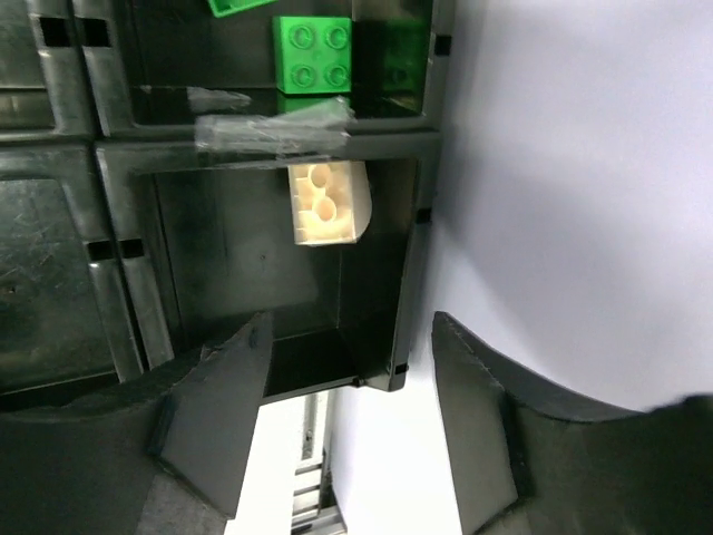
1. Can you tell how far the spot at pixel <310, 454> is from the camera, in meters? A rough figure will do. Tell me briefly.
0.38 metres, roughly.
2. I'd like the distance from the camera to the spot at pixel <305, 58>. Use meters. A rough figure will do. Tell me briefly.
0.20 metres or so.
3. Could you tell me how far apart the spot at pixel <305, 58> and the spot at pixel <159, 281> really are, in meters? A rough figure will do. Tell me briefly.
Close to 0.12 metres.
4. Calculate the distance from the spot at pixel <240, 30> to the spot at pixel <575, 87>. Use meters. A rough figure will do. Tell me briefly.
approx 0.14 metres
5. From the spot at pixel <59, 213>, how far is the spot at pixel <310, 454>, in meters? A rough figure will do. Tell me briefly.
Best guess: 0.28 metres.
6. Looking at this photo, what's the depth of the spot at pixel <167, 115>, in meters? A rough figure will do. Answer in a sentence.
The spot at pixel <167, 115> sits about 0.15 metres away.
